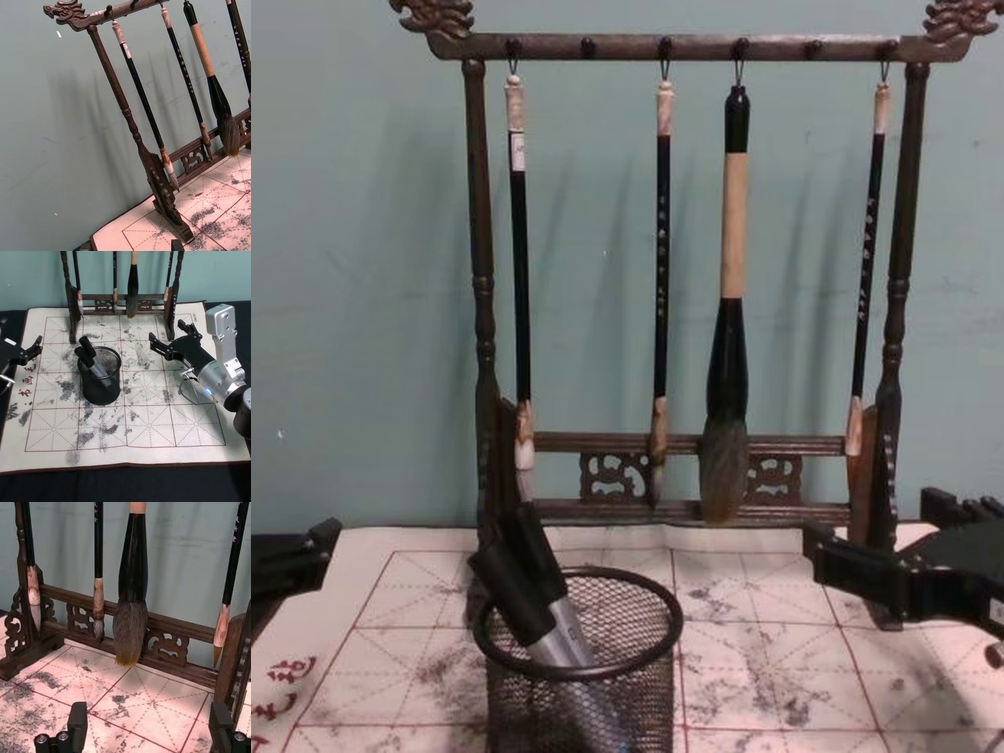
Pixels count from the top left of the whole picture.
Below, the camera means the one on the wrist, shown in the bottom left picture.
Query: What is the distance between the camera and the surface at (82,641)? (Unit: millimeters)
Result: 338 mm.
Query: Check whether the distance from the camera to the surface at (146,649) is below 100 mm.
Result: No.
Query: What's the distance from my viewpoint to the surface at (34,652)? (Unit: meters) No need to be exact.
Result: 0.38 m.
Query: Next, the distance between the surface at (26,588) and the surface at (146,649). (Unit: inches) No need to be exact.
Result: 6 in.
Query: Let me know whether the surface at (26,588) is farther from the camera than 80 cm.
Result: No.
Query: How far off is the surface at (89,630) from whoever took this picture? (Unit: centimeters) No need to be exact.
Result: 33 cm.
